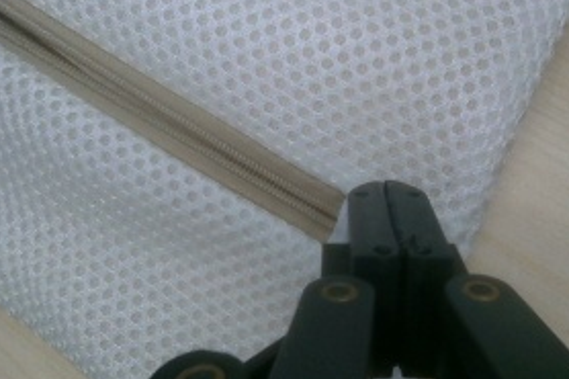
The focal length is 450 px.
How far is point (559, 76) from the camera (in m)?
0.114
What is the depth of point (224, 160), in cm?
10.5
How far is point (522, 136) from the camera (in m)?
0.112
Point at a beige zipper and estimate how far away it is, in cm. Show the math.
Location: (201, 140)
Edges: (107, 112), (133, 68)
Apparent size = √((133 − 107)² + (112 − 68)²) = 51 px
Real size ≈ 1.3 cm
Depth = focal length × real size ÷ apparent size = 450 × 1.3 ÷ 51 = 11.5 cm
